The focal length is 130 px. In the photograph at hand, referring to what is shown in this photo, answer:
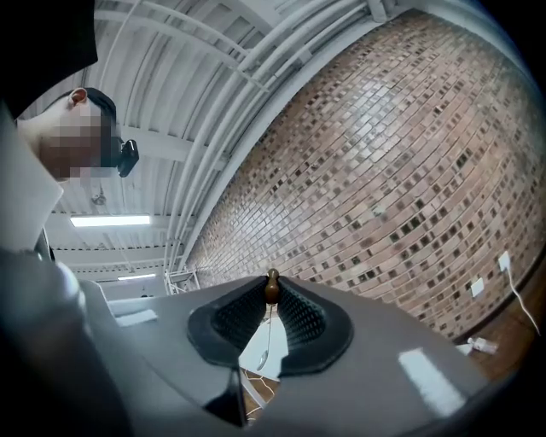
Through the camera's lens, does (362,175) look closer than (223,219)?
Yes

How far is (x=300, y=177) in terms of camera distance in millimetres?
954

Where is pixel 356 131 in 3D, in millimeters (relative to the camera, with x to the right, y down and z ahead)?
(546, -551, 675)

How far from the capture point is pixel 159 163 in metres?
1.435

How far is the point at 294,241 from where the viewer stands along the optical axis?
97.4 cm

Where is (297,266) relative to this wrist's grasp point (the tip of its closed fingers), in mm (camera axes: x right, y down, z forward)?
(195, 351, 845)

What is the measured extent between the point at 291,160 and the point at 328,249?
0.740 m

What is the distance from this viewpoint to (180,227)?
2166 mm

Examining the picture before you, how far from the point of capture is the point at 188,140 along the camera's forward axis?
141.8 centimetres

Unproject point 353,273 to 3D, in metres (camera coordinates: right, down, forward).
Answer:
(0.501, 0.367, 0.688)

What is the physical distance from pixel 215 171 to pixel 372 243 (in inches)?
86.13

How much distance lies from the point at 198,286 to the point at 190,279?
761mm

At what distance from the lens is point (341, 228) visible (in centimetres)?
75.5

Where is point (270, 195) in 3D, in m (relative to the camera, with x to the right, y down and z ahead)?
(-0.020, -0.169, 1.145)

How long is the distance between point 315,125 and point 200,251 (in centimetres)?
266.8

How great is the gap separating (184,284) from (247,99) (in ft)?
13.030

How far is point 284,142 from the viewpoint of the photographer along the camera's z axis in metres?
1.056

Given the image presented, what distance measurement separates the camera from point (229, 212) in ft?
5.224

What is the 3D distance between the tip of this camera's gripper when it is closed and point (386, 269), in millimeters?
840

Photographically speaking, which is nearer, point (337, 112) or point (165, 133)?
point (337, 112)

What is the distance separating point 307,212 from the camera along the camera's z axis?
0.911 metres

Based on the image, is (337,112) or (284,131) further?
(284,131)

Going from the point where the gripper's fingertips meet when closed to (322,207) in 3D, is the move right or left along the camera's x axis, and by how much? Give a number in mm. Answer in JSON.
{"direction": "right", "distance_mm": 343}

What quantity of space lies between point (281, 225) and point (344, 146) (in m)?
0.755

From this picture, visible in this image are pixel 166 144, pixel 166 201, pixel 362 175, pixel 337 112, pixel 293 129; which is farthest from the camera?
pixel 166 201

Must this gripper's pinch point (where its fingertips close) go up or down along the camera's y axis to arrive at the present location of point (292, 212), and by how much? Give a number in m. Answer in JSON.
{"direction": "up", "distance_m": 0.074}

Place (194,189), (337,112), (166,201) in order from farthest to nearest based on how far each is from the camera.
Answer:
(166,201) → (194,189) → (337,112)
